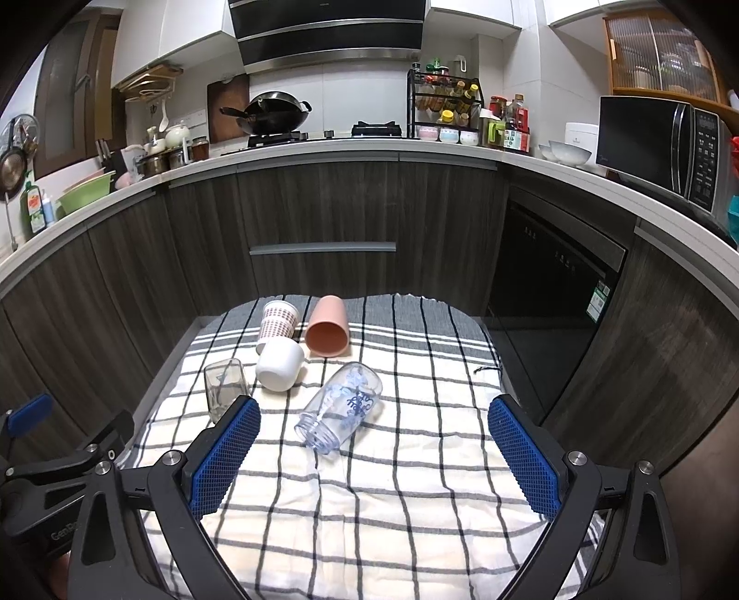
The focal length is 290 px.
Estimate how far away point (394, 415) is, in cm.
39.7
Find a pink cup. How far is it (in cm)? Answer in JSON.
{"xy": [327, 333], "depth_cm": 50.2}
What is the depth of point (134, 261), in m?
0.79
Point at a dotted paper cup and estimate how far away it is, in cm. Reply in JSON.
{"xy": [276, 323], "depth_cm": 48.0}
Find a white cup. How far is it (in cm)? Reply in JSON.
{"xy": [278, 365], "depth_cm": 39.9}
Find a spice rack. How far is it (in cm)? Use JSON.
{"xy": [444, 111], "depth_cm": 102.3}
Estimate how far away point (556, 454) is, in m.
0.07
